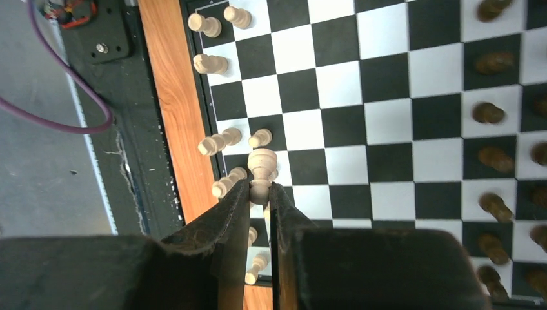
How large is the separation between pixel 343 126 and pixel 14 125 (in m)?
0.486

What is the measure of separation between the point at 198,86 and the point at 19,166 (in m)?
0.377

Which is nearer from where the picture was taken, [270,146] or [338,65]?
[338,65]

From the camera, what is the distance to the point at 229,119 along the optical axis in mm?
277

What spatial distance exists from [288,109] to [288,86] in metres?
0.020

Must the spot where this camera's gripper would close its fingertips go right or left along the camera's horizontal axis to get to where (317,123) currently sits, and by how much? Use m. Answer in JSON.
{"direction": "right", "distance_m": 0.048}

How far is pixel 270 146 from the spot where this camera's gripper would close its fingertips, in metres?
0.123

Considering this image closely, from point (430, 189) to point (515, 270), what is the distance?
95mm

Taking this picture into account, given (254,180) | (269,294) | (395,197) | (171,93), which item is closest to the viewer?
(254,180)

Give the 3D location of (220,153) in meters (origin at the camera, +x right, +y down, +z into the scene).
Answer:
(-0.053, 0.000, 0.291)

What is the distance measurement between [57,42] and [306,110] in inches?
13.21

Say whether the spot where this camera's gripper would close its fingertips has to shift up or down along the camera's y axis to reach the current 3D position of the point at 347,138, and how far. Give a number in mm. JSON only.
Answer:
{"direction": "up", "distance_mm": 31}

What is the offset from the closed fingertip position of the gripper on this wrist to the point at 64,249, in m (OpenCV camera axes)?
(-0.019, -0.007, -0.117)

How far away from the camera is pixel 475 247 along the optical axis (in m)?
0.233

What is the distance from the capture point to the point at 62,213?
1.426 feet

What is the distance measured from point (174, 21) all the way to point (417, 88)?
24.6 cm

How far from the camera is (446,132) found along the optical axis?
0.714 ft

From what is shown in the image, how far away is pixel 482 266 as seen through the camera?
23.4 cm

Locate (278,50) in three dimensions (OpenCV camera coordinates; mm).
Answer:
(7, -91, 244)

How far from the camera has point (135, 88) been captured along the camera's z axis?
1.084 feet

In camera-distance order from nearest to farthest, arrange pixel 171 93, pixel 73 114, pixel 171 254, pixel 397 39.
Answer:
pixel 171 254
pixel 397 39
pixel 171 93
pixel 73 114

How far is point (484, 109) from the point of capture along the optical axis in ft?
0.650

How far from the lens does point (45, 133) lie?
399mm

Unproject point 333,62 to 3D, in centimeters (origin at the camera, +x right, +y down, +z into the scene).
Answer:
(5.3, -7.6, 23.2)

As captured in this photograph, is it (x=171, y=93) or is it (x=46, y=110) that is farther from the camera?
(x=46, y=110)

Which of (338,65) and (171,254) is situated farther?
(338,65)

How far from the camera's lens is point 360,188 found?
25.2cm
